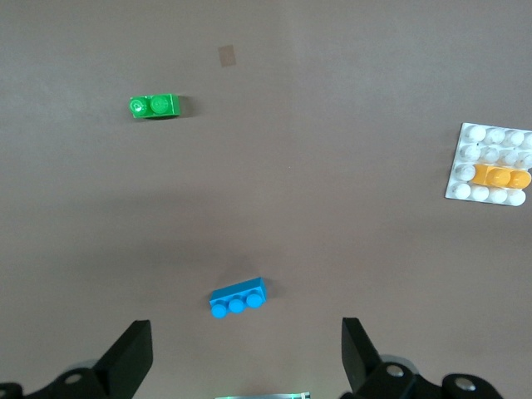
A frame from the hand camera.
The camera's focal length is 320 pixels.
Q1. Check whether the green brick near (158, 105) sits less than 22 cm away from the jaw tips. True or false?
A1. False

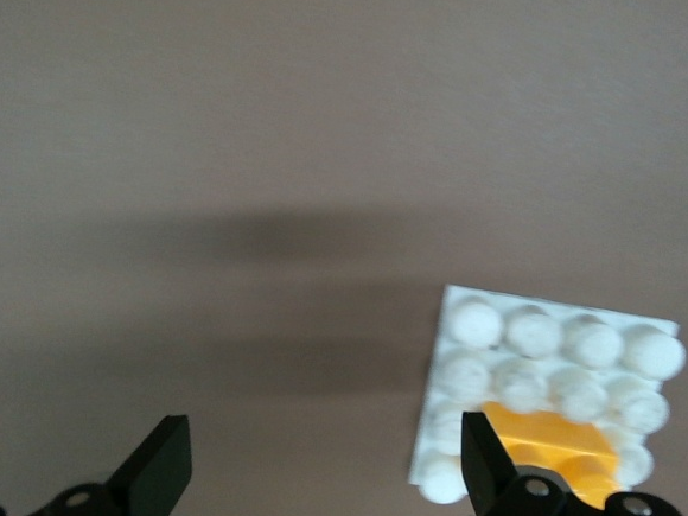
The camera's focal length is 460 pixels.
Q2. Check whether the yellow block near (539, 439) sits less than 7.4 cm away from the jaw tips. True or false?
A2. False

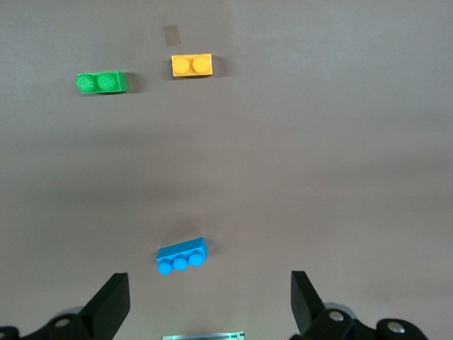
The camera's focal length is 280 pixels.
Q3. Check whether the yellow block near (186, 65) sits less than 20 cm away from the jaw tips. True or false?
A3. False

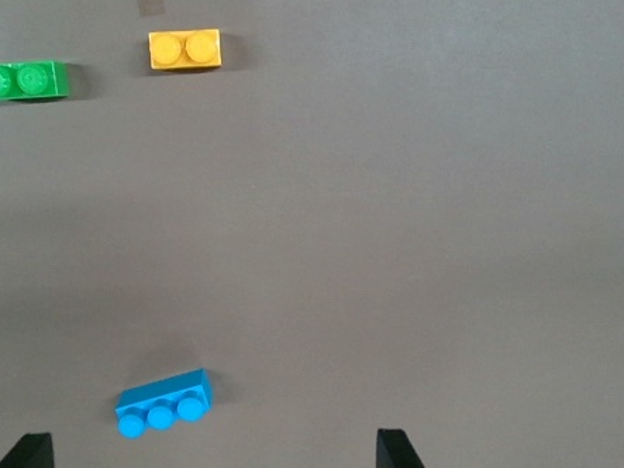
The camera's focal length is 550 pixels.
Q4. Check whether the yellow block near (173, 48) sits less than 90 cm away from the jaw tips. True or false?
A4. True

